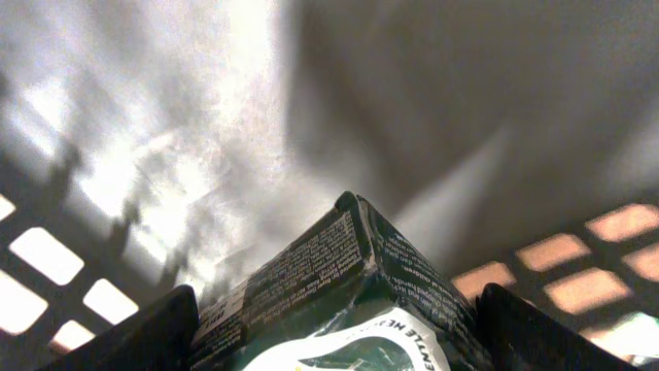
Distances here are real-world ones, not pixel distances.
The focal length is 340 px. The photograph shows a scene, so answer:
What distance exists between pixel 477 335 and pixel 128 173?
15.3 cm

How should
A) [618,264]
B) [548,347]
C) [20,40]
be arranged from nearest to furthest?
[548,347]
[20,40]
[618,264]

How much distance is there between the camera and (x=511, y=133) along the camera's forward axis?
0.506ft

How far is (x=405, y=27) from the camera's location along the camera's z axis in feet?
0.427

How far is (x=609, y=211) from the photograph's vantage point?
0.162m

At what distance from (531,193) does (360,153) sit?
9.2cm

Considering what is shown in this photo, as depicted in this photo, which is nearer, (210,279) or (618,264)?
(618,264)

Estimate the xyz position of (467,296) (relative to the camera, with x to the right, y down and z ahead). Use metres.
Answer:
(0.066, 0.054, 0.162)

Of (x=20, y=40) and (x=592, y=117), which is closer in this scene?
(x=20, y=40)

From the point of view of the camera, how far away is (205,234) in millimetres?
172

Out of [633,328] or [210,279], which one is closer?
[633,328]

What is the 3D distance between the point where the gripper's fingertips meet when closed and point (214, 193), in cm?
9.1

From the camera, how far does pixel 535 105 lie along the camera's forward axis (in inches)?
5.86

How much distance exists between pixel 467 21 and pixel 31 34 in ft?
0.540

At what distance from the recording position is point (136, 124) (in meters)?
0.141

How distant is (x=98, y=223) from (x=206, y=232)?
50 mm

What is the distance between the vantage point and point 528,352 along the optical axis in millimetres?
63

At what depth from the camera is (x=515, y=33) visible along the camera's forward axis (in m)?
0.134

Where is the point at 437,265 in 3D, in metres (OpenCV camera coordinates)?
(0.057, 0.043, 0.181)

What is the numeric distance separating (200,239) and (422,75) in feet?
0.438

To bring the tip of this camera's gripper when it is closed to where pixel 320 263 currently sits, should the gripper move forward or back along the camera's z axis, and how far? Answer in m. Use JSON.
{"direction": "back", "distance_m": 0.019}

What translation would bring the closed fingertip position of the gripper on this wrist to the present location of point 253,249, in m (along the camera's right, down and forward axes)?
(-0.041, 0.000, 0.083)

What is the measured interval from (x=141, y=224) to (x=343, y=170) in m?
0.104

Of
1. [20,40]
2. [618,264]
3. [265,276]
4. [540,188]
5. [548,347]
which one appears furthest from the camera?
[540,188]

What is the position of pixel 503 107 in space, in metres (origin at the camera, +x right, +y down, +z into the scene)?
(0.076, -0.035, 0.149)

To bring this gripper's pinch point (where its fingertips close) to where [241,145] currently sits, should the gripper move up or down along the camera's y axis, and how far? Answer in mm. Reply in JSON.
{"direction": "up", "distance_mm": 52}

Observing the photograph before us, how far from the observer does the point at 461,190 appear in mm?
167
